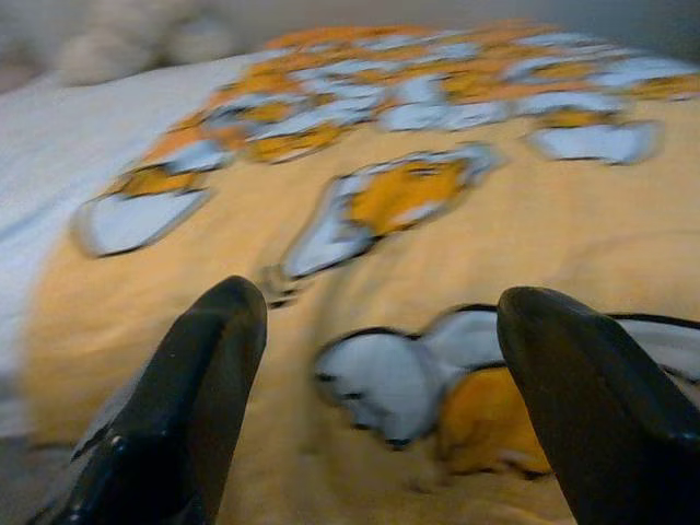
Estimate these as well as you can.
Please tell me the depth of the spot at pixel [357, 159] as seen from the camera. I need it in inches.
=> 19.1 in, roughly.
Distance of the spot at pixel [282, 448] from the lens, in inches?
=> Estimated at 13.6 in.
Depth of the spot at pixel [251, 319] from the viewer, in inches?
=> Approximately 3.6 in.
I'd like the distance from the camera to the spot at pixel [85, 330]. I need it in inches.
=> 14.0 in from the camera.
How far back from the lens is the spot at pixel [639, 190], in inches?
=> Approximately 15.0 in.
